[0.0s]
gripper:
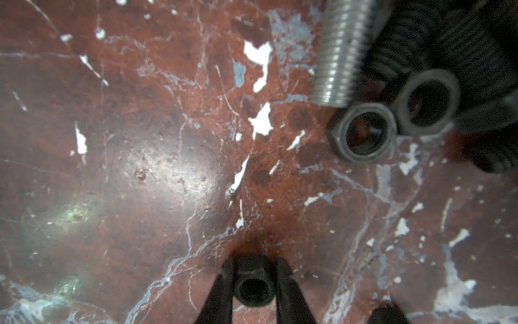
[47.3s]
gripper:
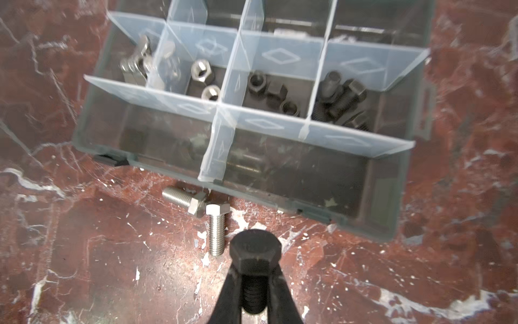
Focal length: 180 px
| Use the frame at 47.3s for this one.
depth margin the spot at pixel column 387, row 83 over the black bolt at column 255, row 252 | 9.1 centimetres |
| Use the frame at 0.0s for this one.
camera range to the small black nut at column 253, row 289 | 9.2 centimetres |
